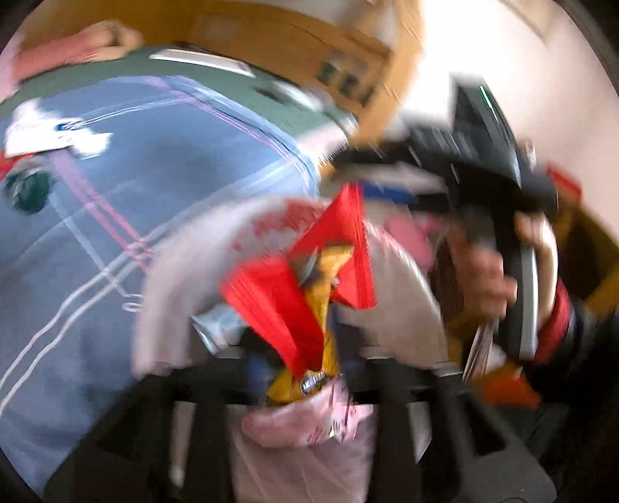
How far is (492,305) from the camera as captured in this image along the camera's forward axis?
0.136 meters

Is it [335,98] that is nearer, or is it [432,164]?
[432,164]

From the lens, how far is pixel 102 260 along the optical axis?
15.4 cm

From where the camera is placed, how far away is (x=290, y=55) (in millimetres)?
1022

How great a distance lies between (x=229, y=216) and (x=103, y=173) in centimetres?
19.8

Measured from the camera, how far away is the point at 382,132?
744mm

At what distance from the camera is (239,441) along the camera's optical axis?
165 mm

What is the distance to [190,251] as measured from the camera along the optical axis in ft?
0.497

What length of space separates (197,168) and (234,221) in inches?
6.47

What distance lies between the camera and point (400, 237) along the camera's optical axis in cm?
122.6

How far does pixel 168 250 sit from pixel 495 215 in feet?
0.760

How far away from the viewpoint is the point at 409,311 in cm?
25.1

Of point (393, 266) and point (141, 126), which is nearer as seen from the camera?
point (393, 266)

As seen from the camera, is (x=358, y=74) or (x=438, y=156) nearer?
(x=438, y=156)

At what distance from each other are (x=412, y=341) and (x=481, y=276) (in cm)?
13.4

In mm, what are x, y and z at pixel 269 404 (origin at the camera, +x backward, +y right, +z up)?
(-203, -30, -157)

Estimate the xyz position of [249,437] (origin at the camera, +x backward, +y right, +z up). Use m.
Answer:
(-0.175, -0.049, -0.184)
